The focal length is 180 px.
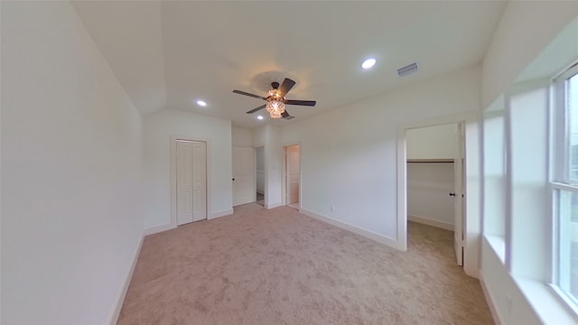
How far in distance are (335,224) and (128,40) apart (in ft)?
13.4

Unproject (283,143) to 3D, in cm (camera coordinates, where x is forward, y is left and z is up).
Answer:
(546, 18, 57)

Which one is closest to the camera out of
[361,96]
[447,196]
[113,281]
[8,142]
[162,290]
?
[8,142]

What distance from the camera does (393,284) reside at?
6.64 feet

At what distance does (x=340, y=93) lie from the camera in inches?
118

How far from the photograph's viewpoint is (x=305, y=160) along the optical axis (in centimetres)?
461

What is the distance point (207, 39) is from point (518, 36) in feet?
7.99

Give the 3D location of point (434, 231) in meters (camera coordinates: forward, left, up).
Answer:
(3.51, -2.90, -1.37)

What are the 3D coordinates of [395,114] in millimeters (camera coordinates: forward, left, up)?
(2861, -1716, 781)

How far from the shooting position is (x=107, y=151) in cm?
163

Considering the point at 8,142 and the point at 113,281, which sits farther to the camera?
the point at 113,281

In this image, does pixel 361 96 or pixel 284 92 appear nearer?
pixel 284 92

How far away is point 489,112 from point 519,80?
34.4 inches

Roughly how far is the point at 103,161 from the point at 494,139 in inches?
156

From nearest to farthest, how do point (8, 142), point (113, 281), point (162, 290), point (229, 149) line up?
point (8, 142), point (113, 281), point (162, 290), point (229, 149)

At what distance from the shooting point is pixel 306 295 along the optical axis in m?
1.87

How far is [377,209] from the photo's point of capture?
312 centimetres

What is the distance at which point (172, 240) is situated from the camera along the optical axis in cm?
322

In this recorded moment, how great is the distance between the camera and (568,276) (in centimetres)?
117

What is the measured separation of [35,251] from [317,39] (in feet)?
7.48

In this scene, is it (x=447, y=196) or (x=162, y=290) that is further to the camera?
(x=447, y=196)

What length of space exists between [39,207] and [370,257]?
3153 mm

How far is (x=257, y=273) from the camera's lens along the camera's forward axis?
2246mm
